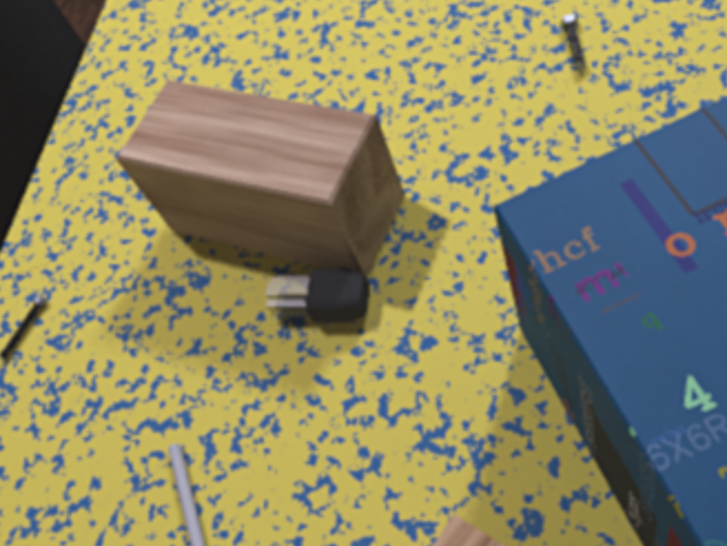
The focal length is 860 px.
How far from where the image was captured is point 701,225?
0.196m

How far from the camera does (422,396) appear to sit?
0.267 metres

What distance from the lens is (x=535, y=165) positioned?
303 millimetres

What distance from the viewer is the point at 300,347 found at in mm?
288

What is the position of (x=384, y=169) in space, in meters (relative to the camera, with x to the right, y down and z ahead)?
(0.007, -0.034, 0.290)

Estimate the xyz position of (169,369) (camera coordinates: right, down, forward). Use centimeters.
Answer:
(-6.6, 3.3, 29.7)

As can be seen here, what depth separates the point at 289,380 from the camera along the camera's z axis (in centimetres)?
28.3

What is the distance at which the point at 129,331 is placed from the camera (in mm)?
310

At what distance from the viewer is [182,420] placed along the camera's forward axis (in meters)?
0.285

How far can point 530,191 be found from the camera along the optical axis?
0.214 metres

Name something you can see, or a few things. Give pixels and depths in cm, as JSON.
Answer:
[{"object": "plug", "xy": [320, 296], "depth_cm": 28.1}, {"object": "bolt", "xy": [23, 327], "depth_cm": 32.0}]
